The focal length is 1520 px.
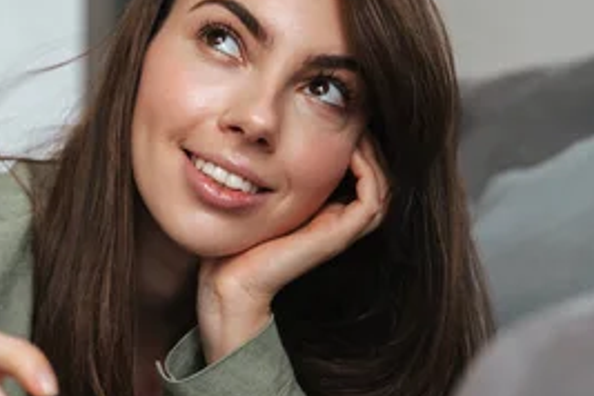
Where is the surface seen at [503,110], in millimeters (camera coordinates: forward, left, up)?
(1647, -219, 93)

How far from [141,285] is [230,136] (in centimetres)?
19

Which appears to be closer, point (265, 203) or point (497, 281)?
point (265, 203)

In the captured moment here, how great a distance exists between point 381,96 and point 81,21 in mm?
2415

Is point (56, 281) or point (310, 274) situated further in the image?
point (310, 274)

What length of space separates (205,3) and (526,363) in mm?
637

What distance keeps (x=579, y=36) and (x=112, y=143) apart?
1.38m

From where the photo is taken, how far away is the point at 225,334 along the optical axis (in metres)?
1.06

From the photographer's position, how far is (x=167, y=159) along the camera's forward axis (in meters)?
1.08

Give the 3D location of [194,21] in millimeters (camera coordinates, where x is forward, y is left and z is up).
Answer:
(1103, 74, 128)

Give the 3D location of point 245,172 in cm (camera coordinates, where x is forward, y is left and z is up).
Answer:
(107, 4, 2)

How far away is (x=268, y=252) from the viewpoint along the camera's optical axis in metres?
1.10

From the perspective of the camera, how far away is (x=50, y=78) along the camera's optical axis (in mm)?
3513

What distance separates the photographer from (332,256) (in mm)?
1234

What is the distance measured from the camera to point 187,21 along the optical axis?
1.11m

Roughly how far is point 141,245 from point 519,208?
0.37m

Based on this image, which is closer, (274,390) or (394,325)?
(274,390)

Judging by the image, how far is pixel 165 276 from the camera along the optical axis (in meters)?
1.20

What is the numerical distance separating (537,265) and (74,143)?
40 cm

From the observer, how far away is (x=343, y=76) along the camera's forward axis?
43.4 inches

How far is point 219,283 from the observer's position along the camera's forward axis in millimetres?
1075
